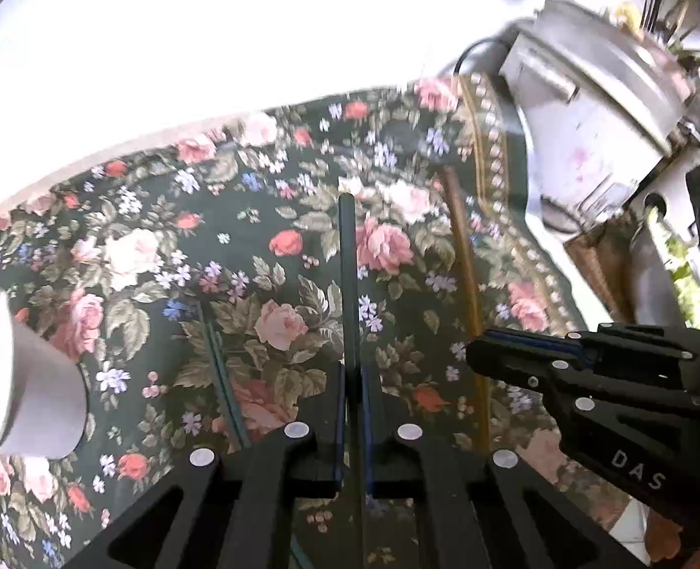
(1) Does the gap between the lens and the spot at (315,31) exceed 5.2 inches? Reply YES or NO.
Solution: YES
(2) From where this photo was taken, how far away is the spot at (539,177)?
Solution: 11.2 inches
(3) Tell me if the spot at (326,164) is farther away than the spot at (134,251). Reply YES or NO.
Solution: YES
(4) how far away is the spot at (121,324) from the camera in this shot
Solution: 6.9 inches
